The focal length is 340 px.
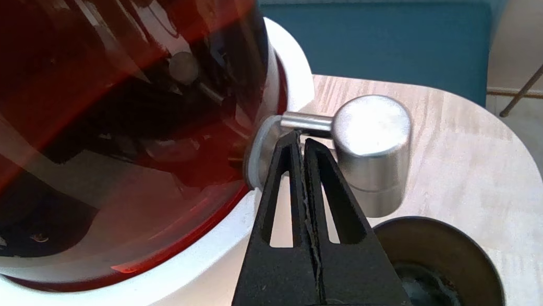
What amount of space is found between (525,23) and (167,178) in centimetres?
124.0

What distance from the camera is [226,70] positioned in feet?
0.403

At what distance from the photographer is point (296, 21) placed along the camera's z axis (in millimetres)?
1121

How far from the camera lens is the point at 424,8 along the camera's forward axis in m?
1.003

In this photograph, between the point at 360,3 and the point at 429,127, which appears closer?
the point at 429,127

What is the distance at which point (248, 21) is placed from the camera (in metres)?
0.133

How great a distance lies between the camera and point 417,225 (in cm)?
20.3

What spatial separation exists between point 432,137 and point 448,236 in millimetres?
233

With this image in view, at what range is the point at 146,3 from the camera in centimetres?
9.2

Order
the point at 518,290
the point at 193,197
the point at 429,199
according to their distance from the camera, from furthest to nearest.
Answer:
the point at 429,199, the point at 518,290, the point at 193,197

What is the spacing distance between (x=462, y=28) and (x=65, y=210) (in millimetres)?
1064

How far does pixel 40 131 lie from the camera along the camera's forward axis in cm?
9.0

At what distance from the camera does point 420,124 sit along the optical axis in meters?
0.418

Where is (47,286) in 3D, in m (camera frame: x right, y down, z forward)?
(-0.091, 0.054, 0.135)

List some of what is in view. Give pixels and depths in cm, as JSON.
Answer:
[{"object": "tap", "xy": [370, 145], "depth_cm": 9.5}]

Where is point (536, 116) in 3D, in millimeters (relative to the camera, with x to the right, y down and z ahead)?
(913, -125, 1178)

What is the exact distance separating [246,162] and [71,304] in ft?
0.282

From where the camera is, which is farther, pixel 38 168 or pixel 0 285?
pixel 0 285
